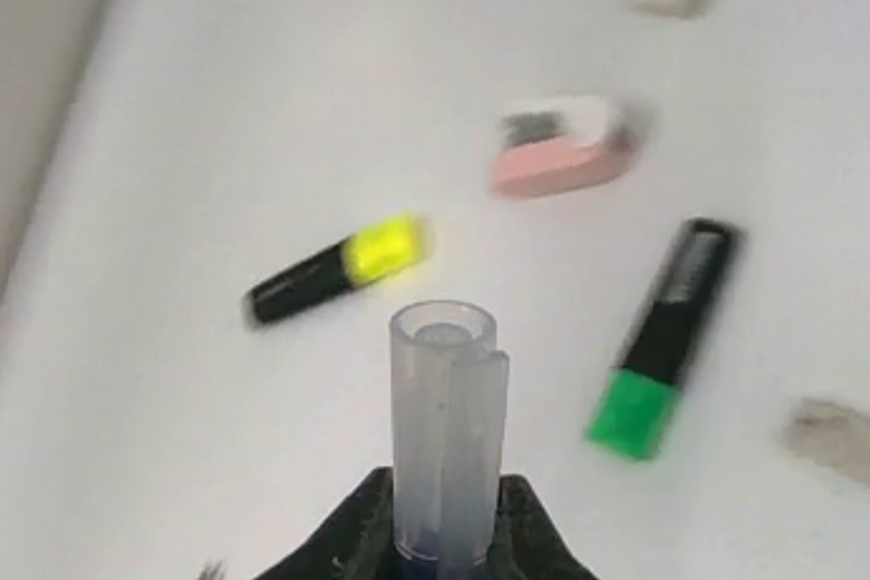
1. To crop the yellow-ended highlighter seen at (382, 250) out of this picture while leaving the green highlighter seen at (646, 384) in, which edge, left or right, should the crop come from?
left
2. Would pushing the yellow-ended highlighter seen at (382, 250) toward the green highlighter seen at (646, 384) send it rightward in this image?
yes
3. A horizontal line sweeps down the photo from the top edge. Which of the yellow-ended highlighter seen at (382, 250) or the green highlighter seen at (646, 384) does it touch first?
the yellow-ended highlighter
